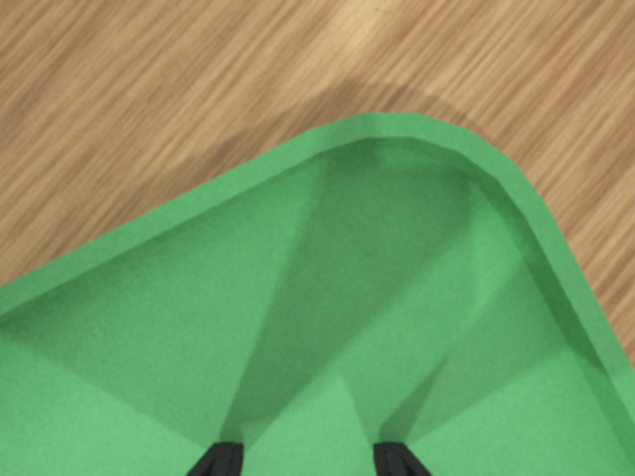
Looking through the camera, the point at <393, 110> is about 0.12 meters away.
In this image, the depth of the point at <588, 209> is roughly 0.12 meters.
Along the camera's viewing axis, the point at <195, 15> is 0.12 meters out.
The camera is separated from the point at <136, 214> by 0.12 meters.
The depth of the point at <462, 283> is 0.11 meters.
